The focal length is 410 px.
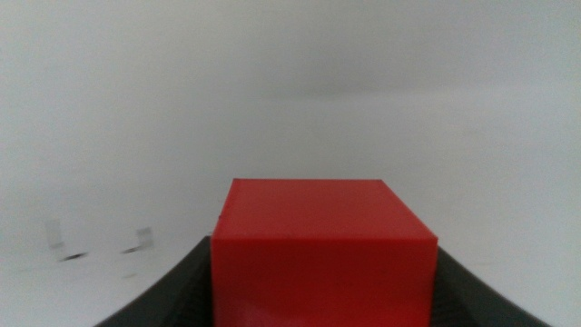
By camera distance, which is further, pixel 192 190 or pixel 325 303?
pixel 192 190

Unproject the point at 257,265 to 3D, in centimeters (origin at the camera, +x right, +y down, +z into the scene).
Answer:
(-0.6, 2.3, 9.5)

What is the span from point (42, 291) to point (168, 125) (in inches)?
4.60

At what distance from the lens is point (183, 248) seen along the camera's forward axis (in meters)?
0.23

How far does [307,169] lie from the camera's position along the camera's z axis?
0.738 ft

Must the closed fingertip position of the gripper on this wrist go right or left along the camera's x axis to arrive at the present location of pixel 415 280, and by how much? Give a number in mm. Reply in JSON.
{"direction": "right", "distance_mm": 24}

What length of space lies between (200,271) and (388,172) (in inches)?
5.98

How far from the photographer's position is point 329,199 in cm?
12.8

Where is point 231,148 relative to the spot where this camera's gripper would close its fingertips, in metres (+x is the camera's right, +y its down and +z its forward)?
(-0.036, -0.041, 0.104)

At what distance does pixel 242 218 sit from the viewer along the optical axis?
0.356 feet

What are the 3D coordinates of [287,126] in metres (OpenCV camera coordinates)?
(0.002, -0.021, 0.222)

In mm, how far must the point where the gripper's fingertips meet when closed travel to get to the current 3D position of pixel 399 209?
33

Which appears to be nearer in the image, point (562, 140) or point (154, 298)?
point (154, 298)

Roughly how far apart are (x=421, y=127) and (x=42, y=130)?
0.669 feet

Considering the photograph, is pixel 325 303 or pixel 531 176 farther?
pixel 531 176

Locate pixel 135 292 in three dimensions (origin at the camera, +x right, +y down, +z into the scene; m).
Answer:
(-0.083, 0.071, 0.230)

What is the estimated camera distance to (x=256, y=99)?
220mm

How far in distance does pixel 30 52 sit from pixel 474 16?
0.768 feet

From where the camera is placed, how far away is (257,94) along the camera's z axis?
8.65 inches

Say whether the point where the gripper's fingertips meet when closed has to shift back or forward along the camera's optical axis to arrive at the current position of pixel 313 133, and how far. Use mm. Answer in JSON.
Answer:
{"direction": "forward", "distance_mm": 104}

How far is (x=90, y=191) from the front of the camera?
224 mm

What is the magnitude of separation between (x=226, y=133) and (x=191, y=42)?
0.166 ft

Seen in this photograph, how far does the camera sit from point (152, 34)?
21.5 cm

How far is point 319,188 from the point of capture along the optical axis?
5.59 inches

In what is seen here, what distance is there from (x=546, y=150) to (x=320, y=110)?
12.8 cm
